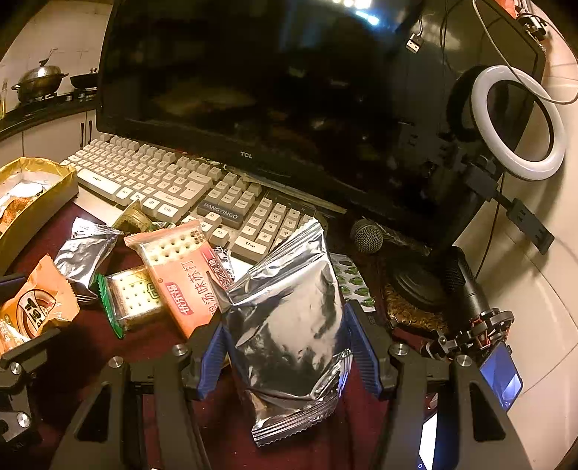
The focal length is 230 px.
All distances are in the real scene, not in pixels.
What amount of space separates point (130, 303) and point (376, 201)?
1.064 ft

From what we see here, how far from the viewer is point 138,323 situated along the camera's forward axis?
0.442 feet

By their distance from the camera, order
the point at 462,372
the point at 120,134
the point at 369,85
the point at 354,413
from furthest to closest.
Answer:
the point at 120,134 > the point at 369,85 > the point at 354,413 > the point at 462,372

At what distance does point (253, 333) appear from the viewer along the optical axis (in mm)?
92

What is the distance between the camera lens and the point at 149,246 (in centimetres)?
15.1

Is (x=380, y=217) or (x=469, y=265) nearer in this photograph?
(x=469, y=265)

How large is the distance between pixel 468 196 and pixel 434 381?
244mm

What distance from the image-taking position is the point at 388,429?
3.8 centimetres

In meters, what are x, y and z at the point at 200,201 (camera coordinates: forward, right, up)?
(0.273, -0.112, 0.043)

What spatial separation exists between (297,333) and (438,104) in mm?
325

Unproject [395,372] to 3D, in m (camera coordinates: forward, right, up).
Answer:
(0.061, 0.036, -0.047)

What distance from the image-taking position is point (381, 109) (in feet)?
0.809

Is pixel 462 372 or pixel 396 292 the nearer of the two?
pixel 462 372

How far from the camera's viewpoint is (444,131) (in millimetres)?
242

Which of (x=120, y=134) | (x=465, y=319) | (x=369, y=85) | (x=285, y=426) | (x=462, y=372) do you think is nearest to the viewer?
(x=462, y=372)

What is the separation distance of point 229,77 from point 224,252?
0.237 meters

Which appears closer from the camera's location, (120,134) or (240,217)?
(240,217)

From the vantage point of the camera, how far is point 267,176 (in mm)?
328

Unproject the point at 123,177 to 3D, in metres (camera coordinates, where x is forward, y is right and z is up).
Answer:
(0.247, -0.228, 0.082)

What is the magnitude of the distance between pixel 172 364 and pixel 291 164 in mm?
292

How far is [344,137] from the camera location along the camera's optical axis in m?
0.278

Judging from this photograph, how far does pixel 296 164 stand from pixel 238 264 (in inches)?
6.53

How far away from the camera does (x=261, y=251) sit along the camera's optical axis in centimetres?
22.9
